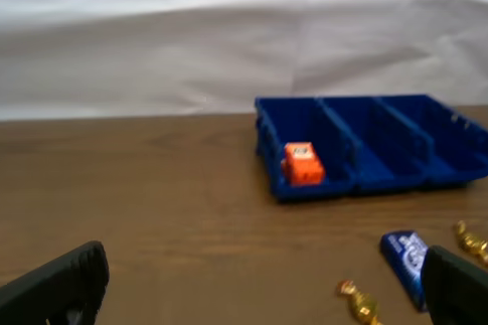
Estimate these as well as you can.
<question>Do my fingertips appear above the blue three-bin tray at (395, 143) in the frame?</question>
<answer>No.</answer>
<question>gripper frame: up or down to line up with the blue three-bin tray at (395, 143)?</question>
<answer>In gripper coordinates, the vertical direction toward the blue three-bin tray at (395, 143) is down.</answer>
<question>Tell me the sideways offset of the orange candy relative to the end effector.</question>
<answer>The left-right offset of the orange candy with respect to the end effector is 3.9 cm right.</answer>
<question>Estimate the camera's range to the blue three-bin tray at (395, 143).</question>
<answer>From where the picture was taken, the blue three-bin tray is about 46.9 cm away.</answer>
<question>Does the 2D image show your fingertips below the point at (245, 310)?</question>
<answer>No.</answer>
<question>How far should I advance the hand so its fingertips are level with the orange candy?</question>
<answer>The approach-axis offset between the TCP and the orange candy is 28.1 cm.</answer>
